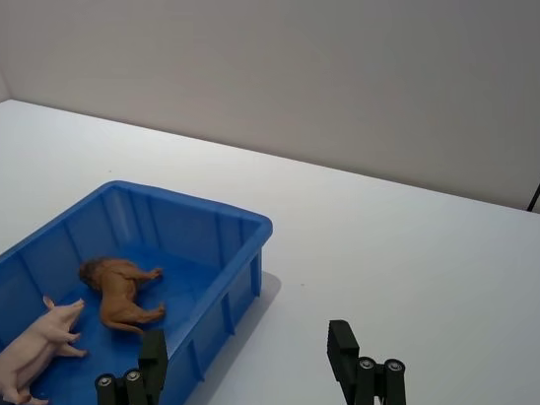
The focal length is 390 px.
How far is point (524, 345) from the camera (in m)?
0.295
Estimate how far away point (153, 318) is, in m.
0.315
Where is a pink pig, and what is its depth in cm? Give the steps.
Location: (6, 378)
Edge pixels: (2, 403), (81, 300)
Size in pixels = √((81 − 2)² + (403 − 300)²) = 130 px
Physical size ≈ 9.1 cm
Depth = focal length × physical size ÷ size in pixels = 390 × 9.1 ÷ 130 = 27.3 cm
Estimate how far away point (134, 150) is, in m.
0.597
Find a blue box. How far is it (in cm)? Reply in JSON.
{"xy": [205, 243], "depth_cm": 36.4}
